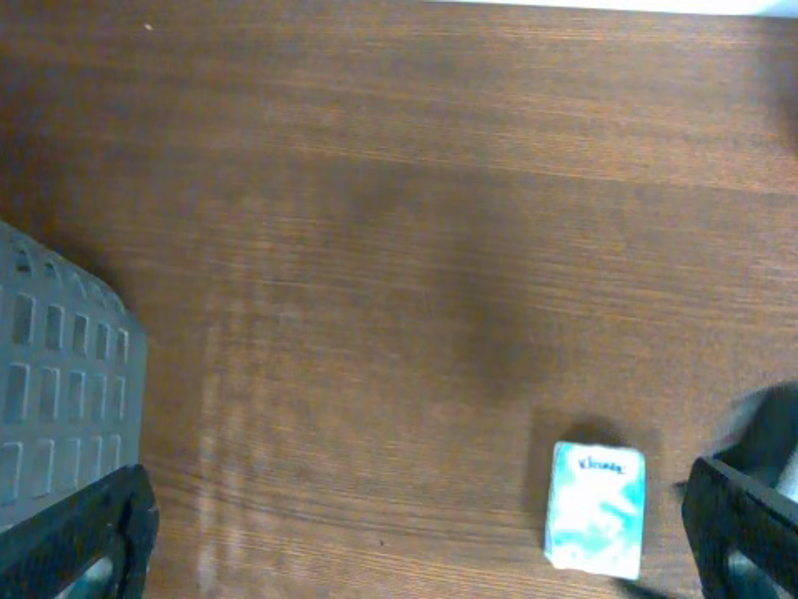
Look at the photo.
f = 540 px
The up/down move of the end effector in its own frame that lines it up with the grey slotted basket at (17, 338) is 58 mm down.
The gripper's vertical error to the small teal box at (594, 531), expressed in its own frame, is 201 mm down.
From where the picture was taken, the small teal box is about 331 mm away.
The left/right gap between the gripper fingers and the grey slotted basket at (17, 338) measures 197 mm to the left.
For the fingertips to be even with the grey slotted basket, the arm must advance 153 mm.
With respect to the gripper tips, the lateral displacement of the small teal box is 105 mm to the right.
